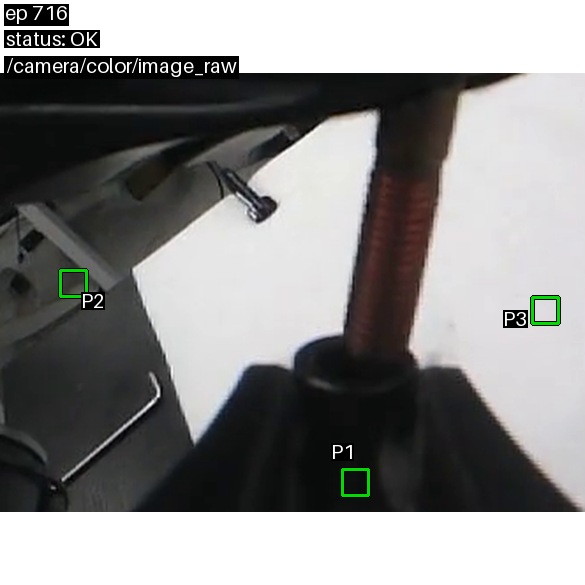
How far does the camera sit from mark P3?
The depth is 45.4 cm.
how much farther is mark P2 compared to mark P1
Roughly 223.1 cm farther from the camera.
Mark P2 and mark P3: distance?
Approximately 201.6 cm.
